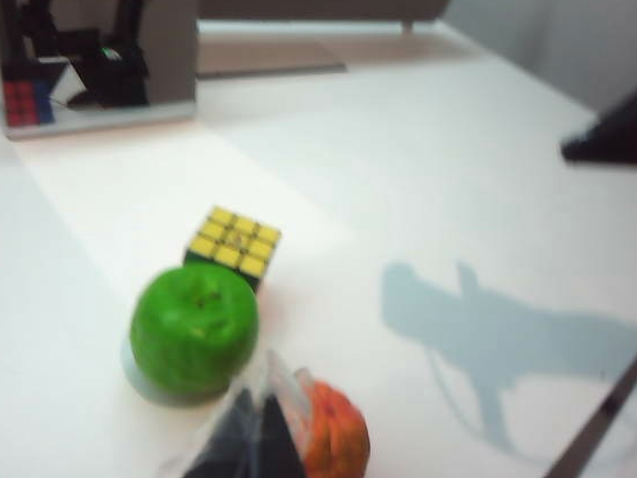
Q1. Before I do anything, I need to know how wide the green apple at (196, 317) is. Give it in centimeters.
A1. Around 7.5 centimeters, I'd say.

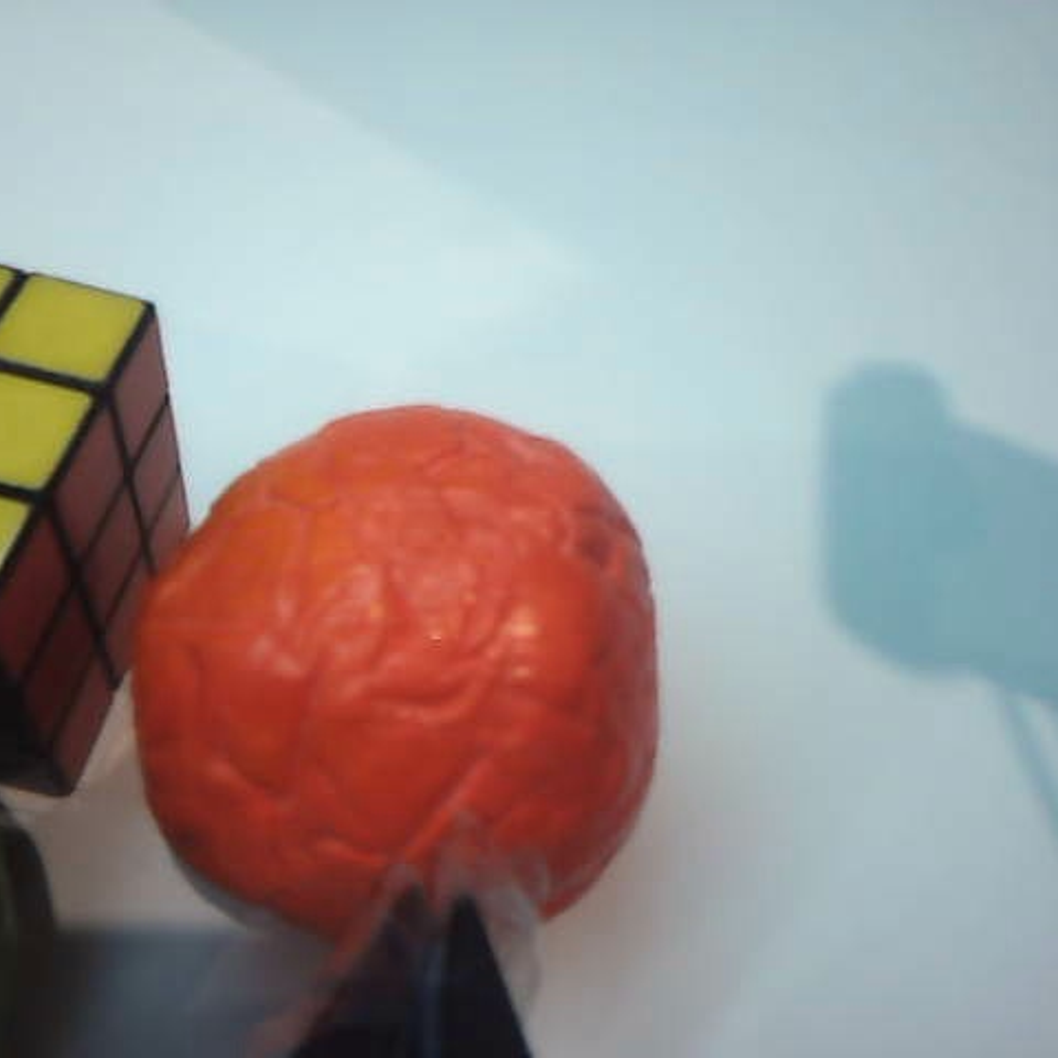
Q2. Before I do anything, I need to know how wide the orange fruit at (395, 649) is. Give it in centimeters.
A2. Around 6.5 centimeters, I'd say.

